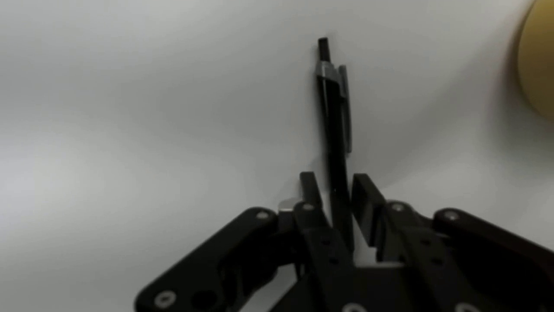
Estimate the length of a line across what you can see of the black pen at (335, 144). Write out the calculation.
Physical span ~ 1.3 cm
Edges: (326, 145), (351, 143)
Apparent span = sqrt((351 - 326)**2 + (145 - 143)**2) = 25 px
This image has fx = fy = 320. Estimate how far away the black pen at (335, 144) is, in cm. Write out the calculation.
Distance from the camera = focal length * physical span / apparent span = 320 * 1.3 / 25 = 16.6 cm
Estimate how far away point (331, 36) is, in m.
0.150
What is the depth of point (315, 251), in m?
0.093
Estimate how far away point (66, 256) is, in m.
0.191
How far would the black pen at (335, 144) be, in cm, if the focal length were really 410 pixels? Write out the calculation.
Distance from the camera = focal length * physical span / apparent span = 410 * 1.3 / 25 = 21.3 cm
